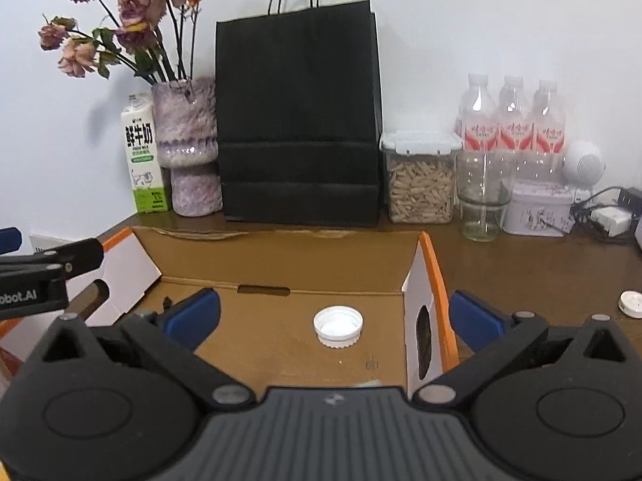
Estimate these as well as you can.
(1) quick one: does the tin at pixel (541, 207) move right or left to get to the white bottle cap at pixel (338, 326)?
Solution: left
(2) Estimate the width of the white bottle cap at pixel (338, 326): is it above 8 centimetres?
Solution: no
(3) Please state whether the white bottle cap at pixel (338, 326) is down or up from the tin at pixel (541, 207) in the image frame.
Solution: down
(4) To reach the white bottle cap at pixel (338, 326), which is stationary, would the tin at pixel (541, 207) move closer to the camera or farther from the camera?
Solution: closer
